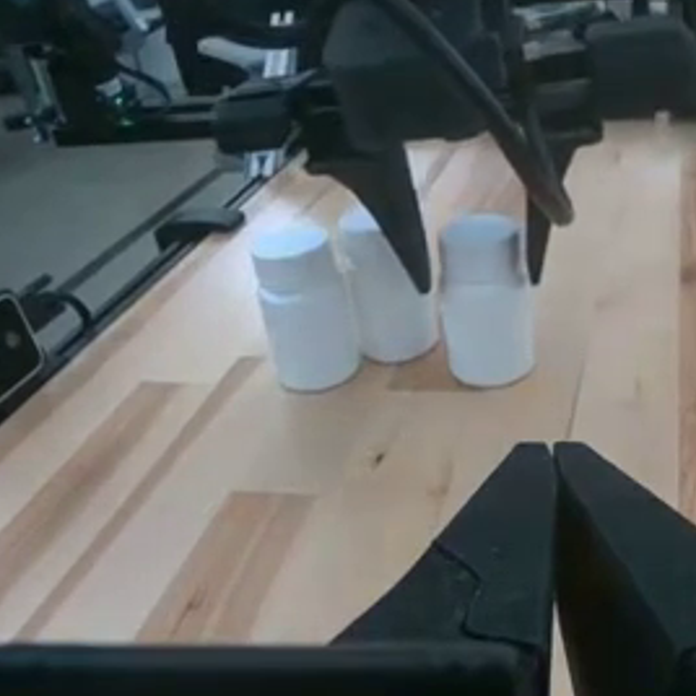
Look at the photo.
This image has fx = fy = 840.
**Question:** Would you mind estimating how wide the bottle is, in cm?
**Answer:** 4.1

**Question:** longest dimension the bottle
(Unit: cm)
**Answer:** 7.7

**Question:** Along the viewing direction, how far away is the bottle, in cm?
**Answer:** 36.4

